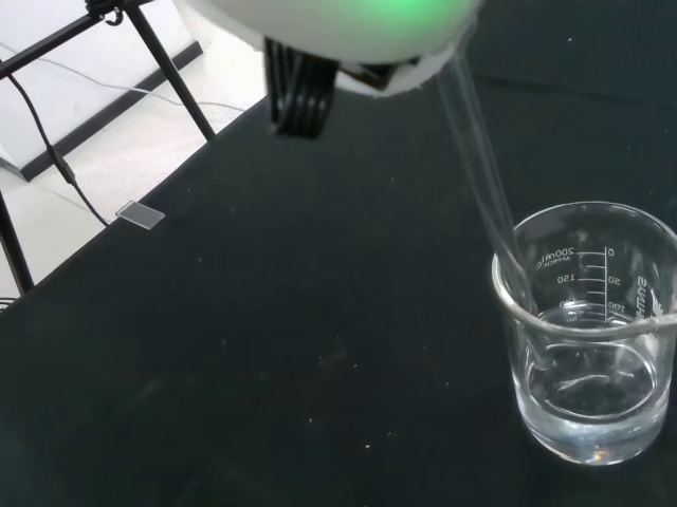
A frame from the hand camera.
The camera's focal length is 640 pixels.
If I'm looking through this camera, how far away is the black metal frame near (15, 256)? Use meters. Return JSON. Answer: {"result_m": 0.682}
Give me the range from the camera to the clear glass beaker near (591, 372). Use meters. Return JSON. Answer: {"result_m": 0.291}
